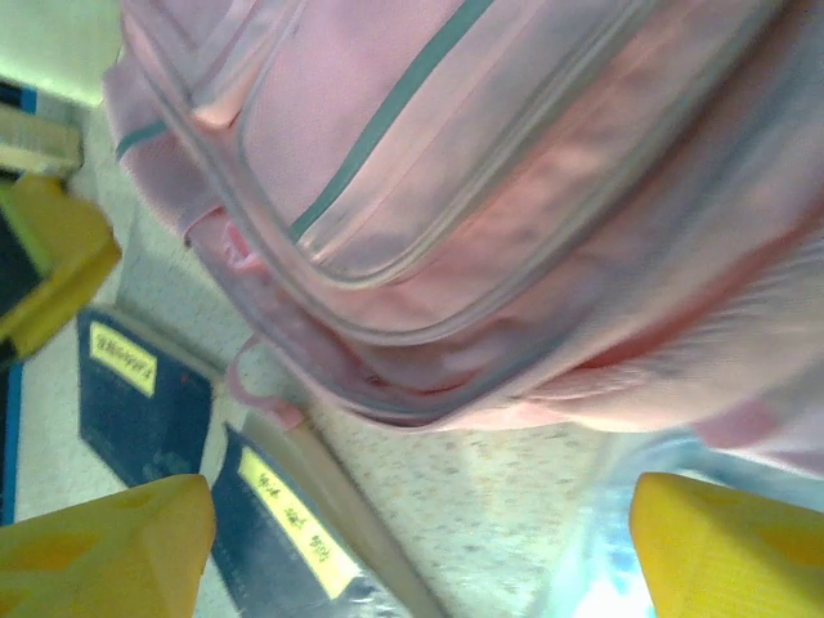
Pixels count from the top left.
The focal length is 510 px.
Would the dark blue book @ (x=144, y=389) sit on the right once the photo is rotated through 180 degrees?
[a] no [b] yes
[b]
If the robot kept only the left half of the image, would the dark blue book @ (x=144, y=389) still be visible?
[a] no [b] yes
[b]
